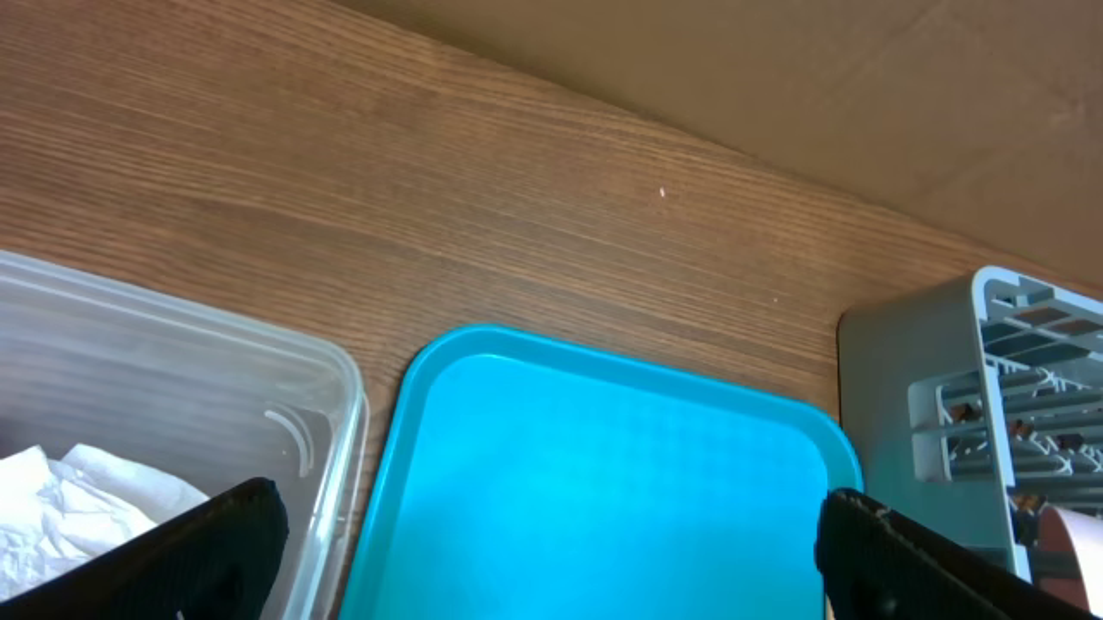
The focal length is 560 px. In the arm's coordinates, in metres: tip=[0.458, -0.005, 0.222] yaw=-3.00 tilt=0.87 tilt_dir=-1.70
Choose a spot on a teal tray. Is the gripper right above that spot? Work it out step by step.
Teal tray: pixel (604, 483)
Spot straight below the gripper: (418, 519)
Error right in the image ≈ 0.106 m
Error up in the image ≈ 0.022 m
Image right, in the arm's axes = (cos(yaw), sin(yaw)) = (cos(-3.00), sin(-3.00)) = (-0.990, -0.141)
Image up, in the arm's axes = (-sin(yaw), cos(yaw)) = (0.141, -0.990)
Move = error right * image right + error up * image up = 0.106 * (-0.990, -0.141) + 0.022 * (0.141, -0.990) = (-0.102, -0.037) m
New position = tip + move = (0.458, -0.005) + (-0.102, -0.037) = (0.356, -0.042) m
Length of the move = sqrt((-0.102)^2 + (-0.037)^2) = 0.109 m
Lined up (within 0.02 m)? 0.109 >= 0.02, so no
